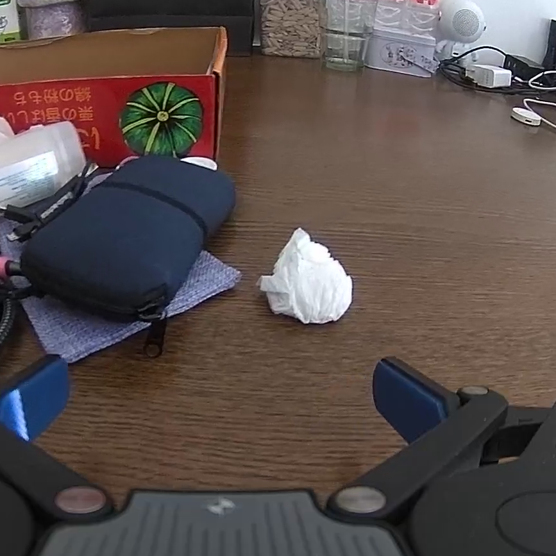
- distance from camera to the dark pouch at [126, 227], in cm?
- 21.0 centimeters
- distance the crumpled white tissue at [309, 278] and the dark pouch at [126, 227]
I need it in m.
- 0.085 meters
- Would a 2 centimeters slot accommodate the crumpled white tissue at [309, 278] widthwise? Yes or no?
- No
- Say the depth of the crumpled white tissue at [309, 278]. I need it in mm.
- 212 millimeters
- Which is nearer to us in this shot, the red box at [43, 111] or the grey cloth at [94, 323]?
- The grey cloth
